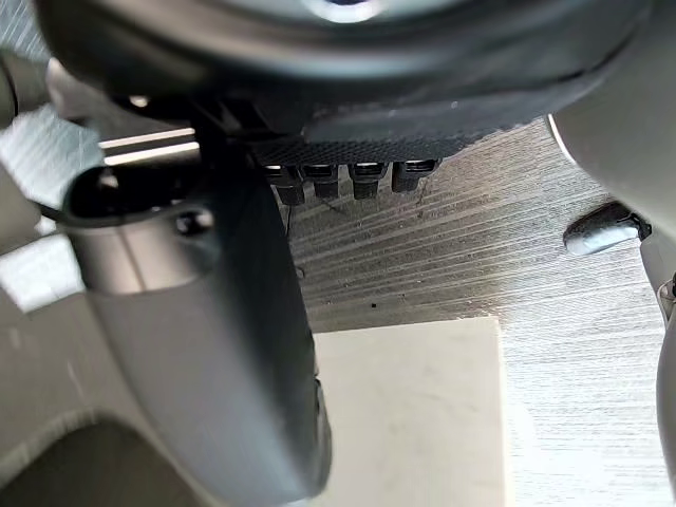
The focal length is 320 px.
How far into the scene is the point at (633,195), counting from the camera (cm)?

8.1 centimetres.

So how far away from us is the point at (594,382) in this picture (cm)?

71.4 centimetres.

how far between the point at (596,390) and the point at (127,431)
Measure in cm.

89.9 centimetres.

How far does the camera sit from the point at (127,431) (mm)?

172 millimetres.

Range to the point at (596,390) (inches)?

28.4 inches.

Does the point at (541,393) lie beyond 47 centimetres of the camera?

Yes.

